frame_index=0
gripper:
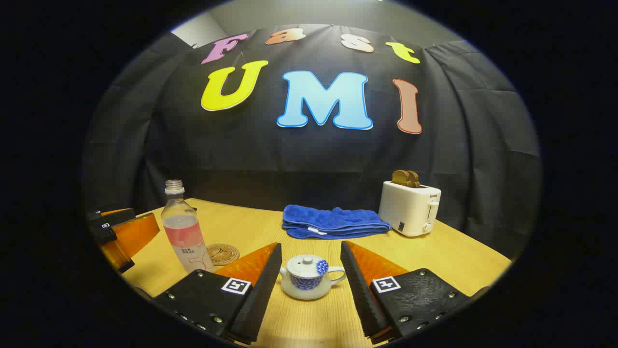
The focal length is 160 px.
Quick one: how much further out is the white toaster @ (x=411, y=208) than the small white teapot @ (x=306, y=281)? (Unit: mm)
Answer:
208 millimetres
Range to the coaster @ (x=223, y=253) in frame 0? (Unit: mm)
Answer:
269 millimetres
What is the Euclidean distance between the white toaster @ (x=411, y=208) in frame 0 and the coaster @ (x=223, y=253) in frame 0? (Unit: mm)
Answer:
509 millimetres
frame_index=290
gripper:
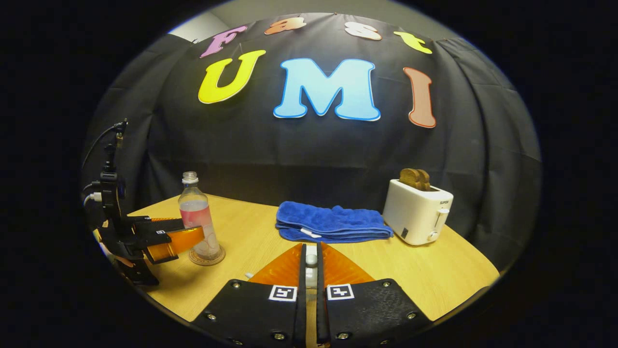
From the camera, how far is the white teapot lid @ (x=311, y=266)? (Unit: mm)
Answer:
104 millimetres
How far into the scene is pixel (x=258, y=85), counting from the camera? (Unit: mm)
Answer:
497 millimetres
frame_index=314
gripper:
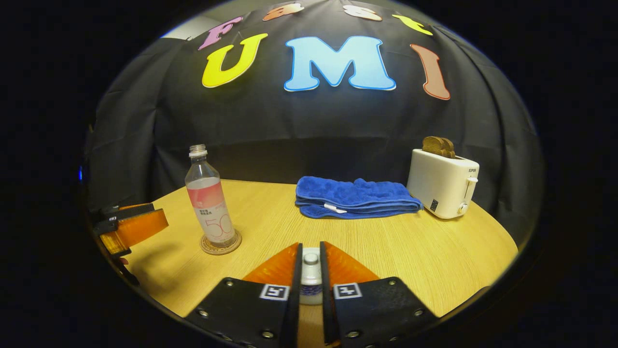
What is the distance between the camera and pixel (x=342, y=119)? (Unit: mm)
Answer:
467 millimetres
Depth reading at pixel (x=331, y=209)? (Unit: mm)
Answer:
367 millimetres
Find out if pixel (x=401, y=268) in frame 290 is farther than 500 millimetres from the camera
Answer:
No
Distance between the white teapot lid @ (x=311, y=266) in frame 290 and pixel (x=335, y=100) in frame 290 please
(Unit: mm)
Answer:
556 millimetres
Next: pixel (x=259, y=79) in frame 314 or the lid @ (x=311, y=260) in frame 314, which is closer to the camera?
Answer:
The lid @ (x=311, y=260) in frame 314
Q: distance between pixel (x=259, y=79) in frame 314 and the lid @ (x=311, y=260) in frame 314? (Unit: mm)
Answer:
634 millimetres
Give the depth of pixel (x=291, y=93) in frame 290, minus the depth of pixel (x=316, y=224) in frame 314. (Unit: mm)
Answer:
166 millimetres
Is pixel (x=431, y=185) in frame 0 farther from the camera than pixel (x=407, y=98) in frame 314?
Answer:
Yes
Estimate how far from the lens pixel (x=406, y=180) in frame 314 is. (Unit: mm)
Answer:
502 millimetres
